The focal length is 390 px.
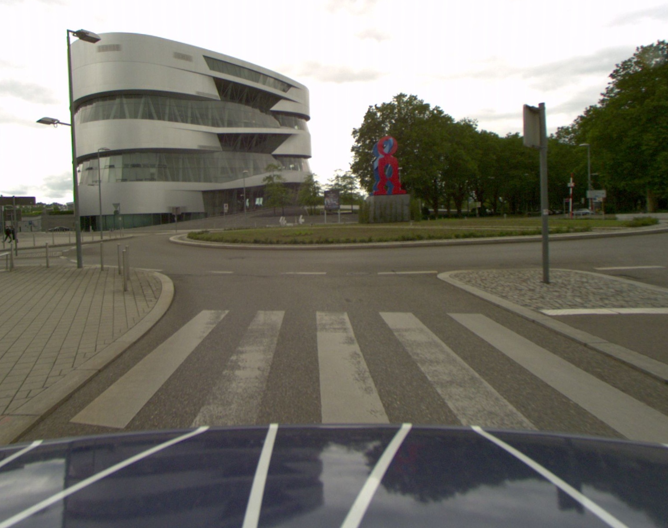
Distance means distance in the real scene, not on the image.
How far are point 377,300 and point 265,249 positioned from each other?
443 inches

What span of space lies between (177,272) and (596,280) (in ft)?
38.3

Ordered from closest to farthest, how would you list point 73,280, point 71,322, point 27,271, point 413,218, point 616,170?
point 71,322, point 73,280, point 27,271, point 413,218, point 616,170

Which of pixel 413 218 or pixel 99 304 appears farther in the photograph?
pixel 413 218

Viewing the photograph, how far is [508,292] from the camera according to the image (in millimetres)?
8323

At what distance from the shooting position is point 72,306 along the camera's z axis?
289 inches

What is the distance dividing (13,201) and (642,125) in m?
63.3

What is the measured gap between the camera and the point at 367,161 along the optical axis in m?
70.3

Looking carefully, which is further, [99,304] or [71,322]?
[99,304]

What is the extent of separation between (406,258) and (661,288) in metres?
6.70

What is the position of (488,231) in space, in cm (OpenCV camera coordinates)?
(769, -178, 2177)

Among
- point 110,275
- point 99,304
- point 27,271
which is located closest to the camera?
point 99,304

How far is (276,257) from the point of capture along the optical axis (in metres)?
16.7

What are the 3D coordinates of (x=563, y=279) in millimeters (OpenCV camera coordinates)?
(4909, 291, 9660)

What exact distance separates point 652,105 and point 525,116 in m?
55.3

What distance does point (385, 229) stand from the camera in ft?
80.4

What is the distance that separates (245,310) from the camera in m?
7.46

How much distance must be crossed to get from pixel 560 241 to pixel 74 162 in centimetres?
1898

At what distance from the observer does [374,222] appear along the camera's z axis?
3202 centimetres

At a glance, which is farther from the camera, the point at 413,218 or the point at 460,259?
the point at 413,218

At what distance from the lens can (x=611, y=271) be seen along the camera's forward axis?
10.8 meters

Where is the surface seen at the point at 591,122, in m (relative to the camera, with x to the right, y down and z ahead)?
(36.49, -20.87, 62.09)

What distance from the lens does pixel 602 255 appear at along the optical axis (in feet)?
44.5
